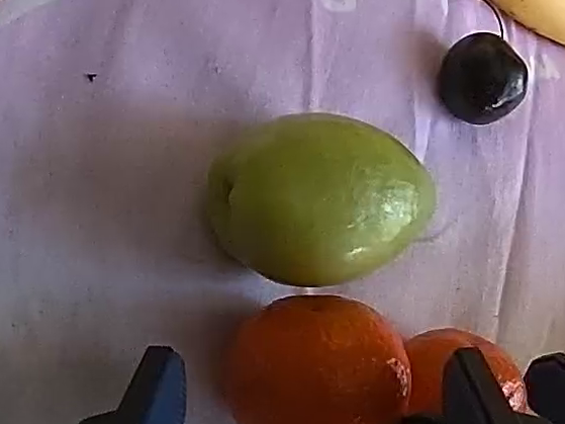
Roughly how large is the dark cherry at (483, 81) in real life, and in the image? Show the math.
True size ≈ 2.7 cm
Opposite edges: (454, 43), (507, 114)
Size in pixels = √((507 - 454)² + (114 - 43)²) = 89 px
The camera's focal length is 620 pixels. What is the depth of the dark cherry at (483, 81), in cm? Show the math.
Distance = focal length × true size / size in pixels = 620 × 2.7 / 89 = 18.8 cm
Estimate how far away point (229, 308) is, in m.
0.142
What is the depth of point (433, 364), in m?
0.141
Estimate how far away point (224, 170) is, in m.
0.130
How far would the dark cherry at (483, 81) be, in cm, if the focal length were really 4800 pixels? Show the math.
Distance = focal length × true size / size in pixels = 4800 × 2.7 / 89 = 145.6 cm
